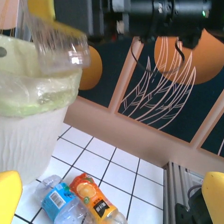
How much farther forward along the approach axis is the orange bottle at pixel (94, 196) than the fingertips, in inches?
About 9.1 inches.
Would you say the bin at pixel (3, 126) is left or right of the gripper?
Left.
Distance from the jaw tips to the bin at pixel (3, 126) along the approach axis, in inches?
About 8.6 inches.
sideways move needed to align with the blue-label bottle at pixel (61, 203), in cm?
10.2 centimetres to the left.
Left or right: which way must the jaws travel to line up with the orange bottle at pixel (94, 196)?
Left.
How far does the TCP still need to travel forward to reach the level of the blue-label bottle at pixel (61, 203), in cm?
About 18.9 centimetres.
